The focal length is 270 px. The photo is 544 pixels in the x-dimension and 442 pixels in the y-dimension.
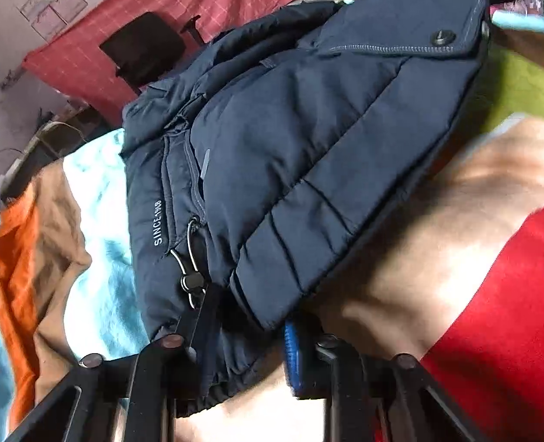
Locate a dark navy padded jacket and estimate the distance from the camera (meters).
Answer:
(287, 156), 0.120 meters

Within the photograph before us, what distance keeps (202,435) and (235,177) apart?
0.134 m

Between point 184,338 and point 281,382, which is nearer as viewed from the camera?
point 184,338

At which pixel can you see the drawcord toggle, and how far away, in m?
(192, 282), 0.123 m

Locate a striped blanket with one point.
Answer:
[504,286]

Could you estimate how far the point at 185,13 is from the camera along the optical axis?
138.3 cm

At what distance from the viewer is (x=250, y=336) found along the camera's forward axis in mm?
106

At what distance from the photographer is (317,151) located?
11.9 centimetres

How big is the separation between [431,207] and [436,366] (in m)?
0.080

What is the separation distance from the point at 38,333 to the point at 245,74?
0.366m

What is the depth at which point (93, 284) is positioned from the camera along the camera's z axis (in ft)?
0.638

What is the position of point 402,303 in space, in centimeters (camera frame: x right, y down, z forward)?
(5.9, 3.6, 10.4)

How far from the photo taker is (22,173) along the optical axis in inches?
25.48

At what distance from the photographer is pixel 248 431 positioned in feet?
0.304

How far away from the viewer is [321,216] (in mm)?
106

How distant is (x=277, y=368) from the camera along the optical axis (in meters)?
0.109

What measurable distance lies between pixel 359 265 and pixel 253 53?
0.955 feet

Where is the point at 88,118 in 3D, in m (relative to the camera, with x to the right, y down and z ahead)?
(-1.104, -0.642, 1.258)

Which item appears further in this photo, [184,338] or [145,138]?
[145,138]

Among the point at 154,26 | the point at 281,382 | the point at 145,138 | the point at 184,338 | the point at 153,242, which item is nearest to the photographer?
the point at 184,338
